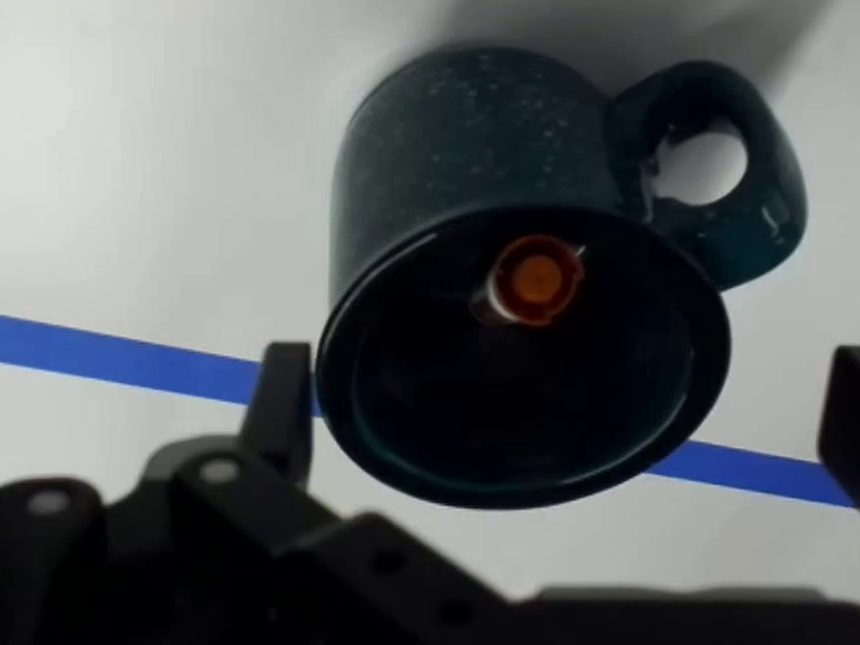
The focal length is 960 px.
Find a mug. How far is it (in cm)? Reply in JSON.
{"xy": [525, 379], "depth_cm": 28.9}
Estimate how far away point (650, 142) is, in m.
0.277
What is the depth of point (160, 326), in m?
0.348
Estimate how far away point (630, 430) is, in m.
0.261
